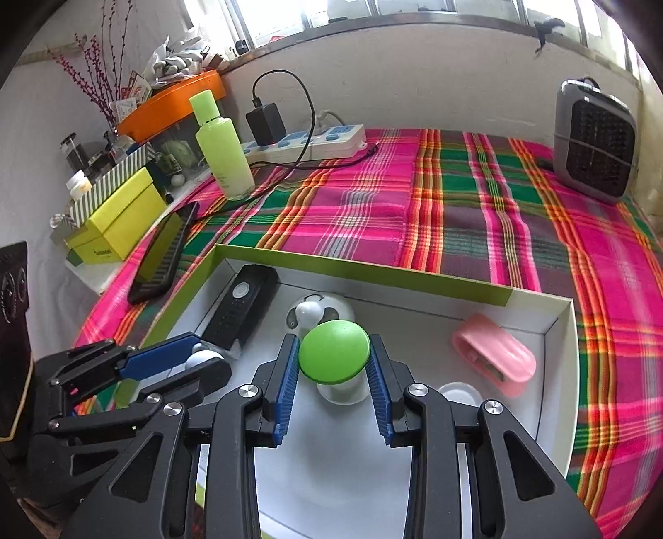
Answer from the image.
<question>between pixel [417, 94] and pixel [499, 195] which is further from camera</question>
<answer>pixel [417, 94]</answer>
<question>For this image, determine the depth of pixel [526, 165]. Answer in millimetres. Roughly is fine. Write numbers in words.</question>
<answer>two hundred twenty-five millimetres</answer>
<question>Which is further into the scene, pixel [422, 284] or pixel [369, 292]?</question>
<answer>pixel [369, 292]</answer>
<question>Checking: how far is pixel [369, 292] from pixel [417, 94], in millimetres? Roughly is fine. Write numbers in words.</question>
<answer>four hundred twenty-eight millimetres</answer>
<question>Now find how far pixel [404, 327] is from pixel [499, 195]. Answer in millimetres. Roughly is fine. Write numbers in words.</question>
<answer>one hundred seventy-three millimetres</answer>
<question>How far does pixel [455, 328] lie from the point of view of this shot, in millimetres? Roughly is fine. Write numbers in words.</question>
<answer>one hundred thirty-one millimetres</answer>
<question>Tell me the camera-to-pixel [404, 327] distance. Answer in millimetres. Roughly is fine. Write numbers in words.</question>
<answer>one hundred forty millimetres</answer>
